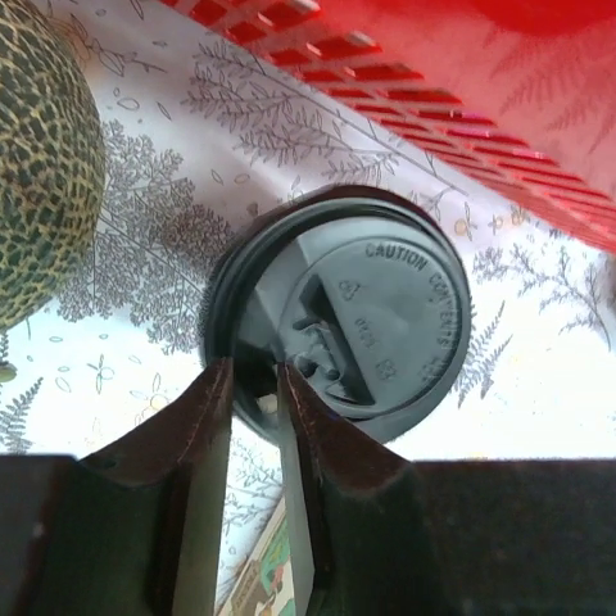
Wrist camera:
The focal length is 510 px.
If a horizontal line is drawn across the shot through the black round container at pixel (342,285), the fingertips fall below it.
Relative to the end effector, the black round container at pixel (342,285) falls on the right.
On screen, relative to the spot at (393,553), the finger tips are higher.
